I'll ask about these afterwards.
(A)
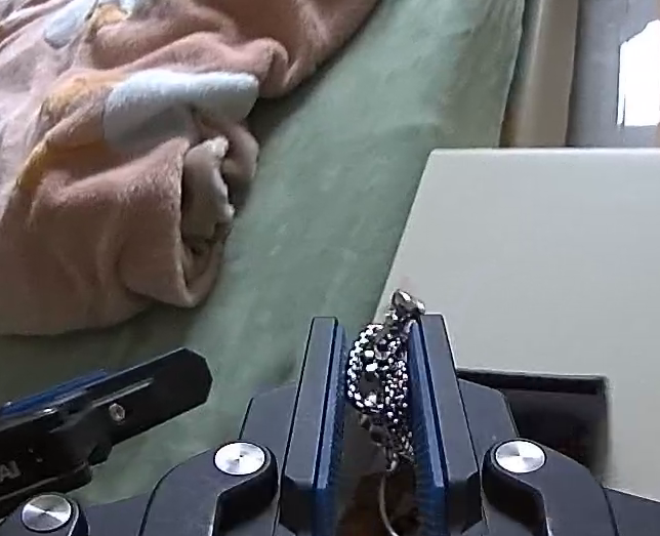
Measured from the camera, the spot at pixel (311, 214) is 37.6 centimeters away.
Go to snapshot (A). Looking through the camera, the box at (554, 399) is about 21.0 centimeters away.
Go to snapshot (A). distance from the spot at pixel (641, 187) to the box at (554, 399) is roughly 13.7 centimeters
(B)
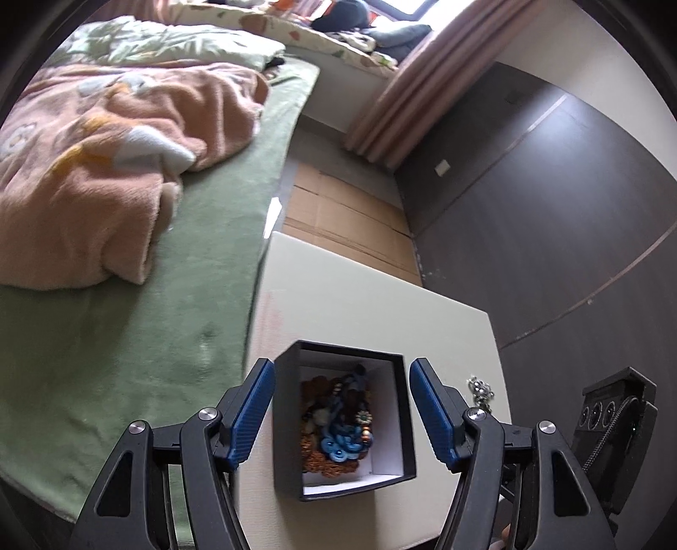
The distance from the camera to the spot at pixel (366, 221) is 123.9 centimeters.
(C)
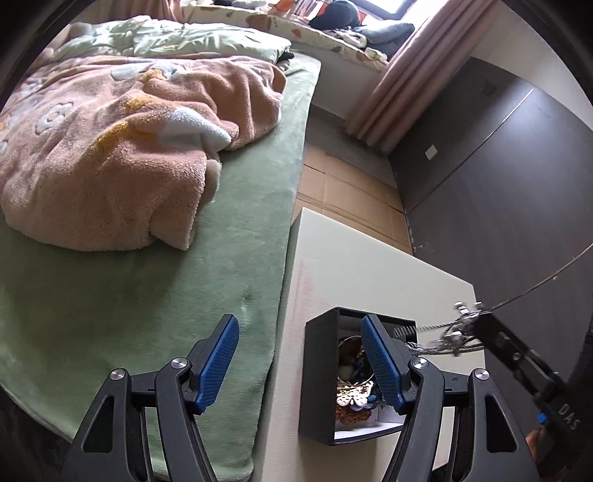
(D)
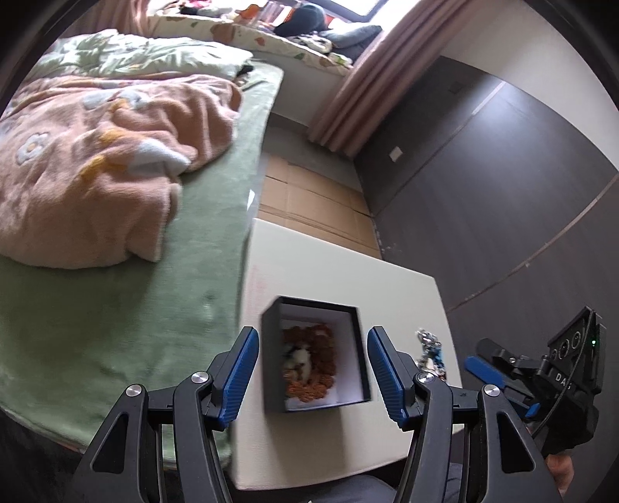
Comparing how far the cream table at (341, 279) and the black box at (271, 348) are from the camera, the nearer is the black box.
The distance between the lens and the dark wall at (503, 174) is 65.2 centimeters.
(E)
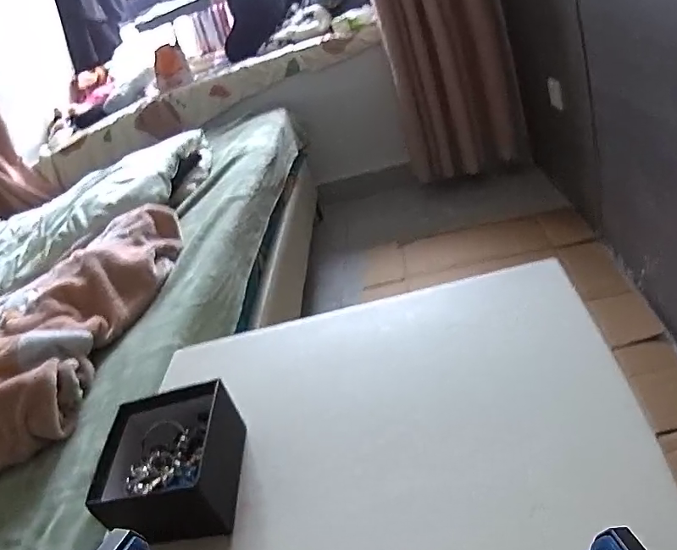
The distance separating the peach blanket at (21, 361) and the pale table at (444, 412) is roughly 49.5 centimeters.
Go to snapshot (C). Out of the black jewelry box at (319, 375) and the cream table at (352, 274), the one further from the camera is the cream table.
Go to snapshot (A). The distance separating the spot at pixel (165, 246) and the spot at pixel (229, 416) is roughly 10.2 centimeters.
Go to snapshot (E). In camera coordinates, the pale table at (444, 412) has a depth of 38.3 centimeters.
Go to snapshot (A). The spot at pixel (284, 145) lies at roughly 42.2 centimeters from the camera.
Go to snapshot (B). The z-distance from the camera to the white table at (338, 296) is 30.2 centimeters.
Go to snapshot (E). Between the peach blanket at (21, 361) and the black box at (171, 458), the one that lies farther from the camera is the peach blanket.
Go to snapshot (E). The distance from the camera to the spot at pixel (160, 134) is 193.3 centimeters.
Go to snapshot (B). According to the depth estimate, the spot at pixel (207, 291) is 22.2 centimeters from the camera.
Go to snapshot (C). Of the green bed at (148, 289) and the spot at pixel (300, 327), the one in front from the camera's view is the green bed at (148, 289).
